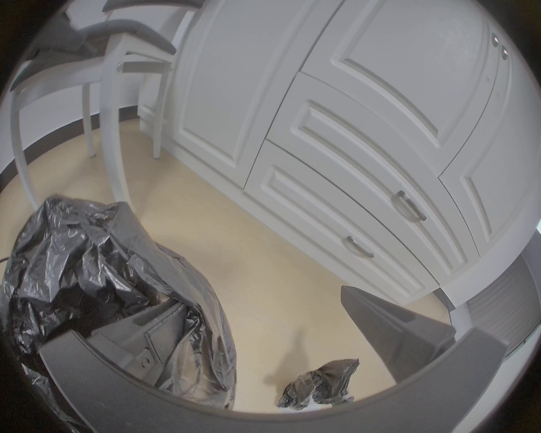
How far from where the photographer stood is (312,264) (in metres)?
0.497

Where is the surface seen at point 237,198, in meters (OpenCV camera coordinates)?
(-0.117, -0.065, 0.516)

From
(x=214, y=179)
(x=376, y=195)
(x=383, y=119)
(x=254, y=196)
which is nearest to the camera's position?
(x=383, y=119)

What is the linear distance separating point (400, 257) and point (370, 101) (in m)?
0.426

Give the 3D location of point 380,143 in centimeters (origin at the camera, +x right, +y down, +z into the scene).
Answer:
(23.5, -15.6, 24.8)

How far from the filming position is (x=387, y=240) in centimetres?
34.3

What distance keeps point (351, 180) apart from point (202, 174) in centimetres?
51.7

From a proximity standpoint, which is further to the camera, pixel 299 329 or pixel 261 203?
pixel 261 203

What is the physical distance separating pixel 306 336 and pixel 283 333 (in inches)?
2.74

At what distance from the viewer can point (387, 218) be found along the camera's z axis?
315 mm

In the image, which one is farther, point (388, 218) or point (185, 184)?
point (185, 184)

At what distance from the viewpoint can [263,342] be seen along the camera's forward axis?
0.896 ft

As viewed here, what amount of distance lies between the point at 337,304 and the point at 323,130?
1.696ft

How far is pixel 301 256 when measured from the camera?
0.500m

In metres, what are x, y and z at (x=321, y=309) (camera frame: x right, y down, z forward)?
(0.156, 0.282, 0.390)

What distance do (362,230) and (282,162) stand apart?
28.9 centimetres

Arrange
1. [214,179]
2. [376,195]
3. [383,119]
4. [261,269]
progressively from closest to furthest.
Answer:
[383,119] → [376,195] → [261,269] → [214,179]

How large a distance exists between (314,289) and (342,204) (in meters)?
0.279

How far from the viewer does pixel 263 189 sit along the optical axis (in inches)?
17.29

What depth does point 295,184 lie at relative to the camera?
388 millimetres

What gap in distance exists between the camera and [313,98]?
0.849 ft

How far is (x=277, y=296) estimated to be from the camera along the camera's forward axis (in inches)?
14.55

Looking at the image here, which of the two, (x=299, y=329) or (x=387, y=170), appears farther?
(x=299, y=329)
